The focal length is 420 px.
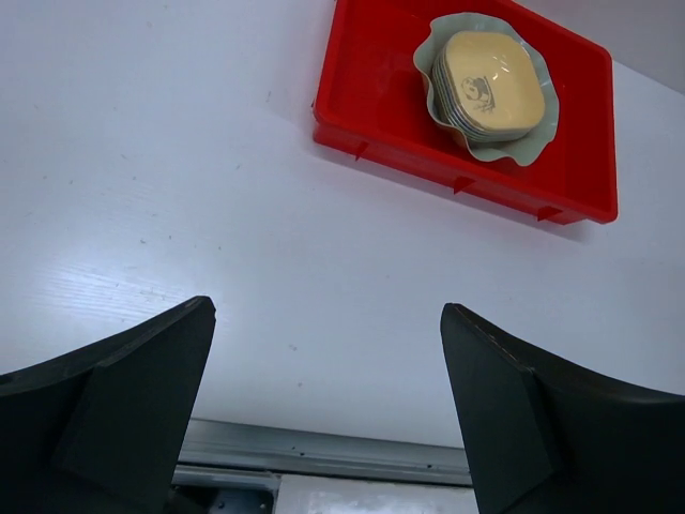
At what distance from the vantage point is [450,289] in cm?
53.8

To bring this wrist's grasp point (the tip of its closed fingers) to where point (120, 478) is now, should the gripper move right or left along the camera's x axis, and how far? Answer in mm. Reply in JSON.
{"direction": "left", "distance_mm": 42}

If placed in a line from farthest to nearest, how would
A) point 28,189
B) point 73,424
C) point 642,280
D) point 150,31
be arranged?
point 642,280 → point 150,31 → point 28,189 → point 73,424

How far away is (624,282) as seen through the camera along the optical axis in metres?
0.651

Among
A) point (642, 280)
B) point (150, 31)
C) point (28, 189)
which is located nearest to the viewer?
point (28, 189)

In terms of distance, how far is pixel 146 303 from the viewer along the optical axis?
1.358 feet

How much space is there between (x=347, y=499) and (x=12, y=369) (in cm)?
33.8

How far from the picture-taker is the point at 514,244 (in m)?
0.590

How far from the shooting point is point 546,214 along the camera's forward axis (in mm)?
587

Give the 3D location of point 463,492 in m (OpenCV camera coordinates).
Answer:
(0.140, 0.266, 0.479)

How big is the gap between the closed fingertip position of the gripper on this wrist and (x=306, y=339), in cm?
32.2

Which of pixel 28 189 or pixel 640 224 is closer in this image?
pixel 28 189

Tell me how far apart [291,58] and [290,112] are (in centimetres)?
7.8

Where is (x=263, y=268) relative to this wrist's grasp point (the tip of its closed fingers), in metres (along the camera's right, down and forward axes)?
(-0.080, -0.009, 0.312)

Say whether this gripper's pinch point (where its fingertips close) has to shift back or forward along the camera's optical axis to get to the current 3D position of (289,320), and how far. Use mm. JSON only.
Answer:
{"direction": "forward", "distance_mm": 310}

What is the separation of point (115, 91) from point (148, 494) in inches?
18.26

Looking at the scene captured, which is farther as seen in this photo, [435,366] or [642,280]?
[642,280]

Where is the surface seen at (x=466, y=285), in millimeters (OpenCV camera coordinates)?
(161, 32, 547)

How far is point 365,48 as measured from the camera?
0.572 meters

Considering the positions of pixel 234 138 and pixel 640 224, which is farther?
pixel 640 224

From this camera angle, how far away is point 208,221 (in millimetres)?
452

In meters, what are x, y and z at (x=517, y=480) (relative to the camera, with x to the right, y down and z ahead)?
(0.035, 0.044, 0.084)

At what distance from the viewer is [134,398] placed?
94mm

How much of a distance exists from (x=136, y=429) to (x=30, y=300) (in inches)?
14.68

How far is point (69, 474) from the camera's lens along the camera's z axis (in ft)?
0.240

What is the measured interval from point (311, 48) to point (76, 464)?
1.851 ft

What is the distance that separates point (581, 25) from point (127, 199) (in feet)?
2.541
